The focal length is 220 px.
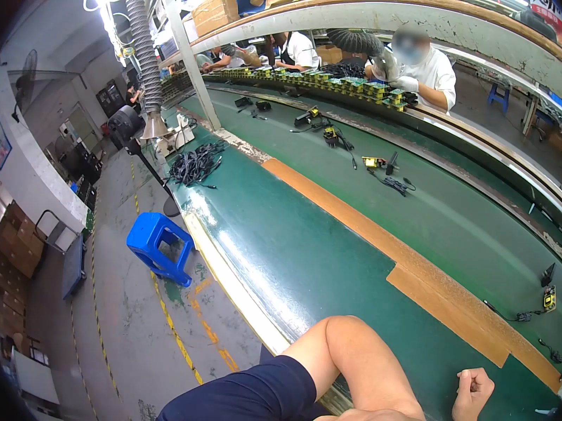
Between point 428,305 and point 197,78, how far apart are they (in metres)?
1.042

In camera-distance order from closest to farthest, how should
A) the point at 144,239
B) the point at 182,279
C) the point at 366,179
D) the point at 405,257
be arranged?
the point at 405,257 → the point at 366,179 → the point at 144,239 → the point at 182,279

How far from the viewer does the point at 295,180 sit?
595mm

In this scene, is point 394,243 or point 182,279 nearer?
point 394,243

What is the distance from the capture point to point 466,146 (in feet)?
1.550

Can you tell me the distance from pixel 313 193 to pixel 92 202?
11.539ft

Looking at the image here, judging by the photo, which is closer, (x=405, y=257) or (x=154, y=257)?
(x=405, y=257)

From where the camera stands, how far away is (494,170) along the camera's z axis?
40.3 centimetres

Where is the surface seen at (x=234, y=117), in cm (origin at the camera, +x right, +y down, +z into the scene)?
(-23.4, -46.0, 99.0)

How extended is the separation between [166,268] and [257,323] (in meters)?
1.158

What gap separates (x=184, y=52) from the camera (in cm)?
63.2

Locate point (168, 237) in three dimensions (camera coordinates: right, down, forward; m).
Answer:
(-0.884, 0.210, 1.518)

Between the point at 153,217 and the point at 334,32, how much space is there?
4.371 feet

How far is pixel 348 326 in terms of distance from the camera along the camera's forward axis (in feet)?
0.812

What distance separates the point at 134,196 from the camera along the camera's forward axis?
89.00 inches

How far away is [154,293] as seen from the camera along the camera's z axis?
1.327 m

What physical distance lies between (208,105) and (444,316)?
107.4 cm

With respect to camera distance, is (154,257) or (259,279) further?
(154,257)

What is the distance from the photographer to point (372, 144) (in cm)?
61.9

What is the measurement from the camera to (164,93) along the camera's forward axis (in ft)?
6.174

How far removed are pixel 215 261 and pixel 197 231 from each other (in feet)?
0.384

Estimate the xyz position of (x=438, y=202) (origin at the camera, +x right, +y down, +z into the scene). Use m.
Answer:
(0.380, -0.018, 0.421)

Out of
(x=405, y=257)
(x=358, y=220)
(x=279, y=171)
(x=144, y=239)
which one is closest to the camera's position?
(x=405, y=257)
